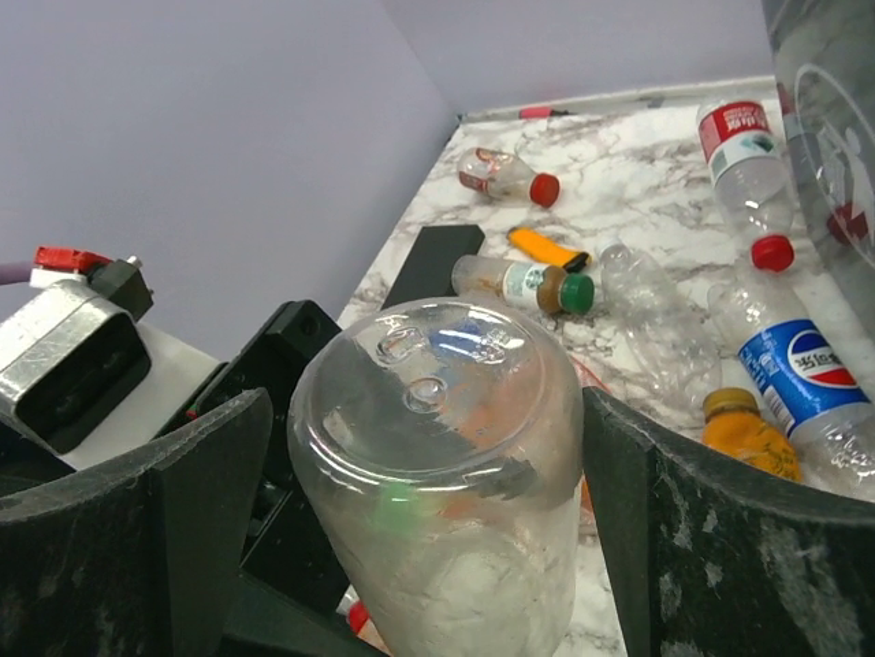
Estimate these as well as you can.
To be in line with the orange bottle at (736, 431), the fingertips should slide 226 millimetres right.
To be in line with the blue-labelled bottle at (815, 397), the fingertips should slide 271 millimetres right.
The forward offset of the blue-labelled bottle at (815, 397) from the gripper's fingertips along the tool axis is 125 millimetres.
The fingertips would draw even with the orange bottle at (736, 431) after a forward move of 117 millimetres.
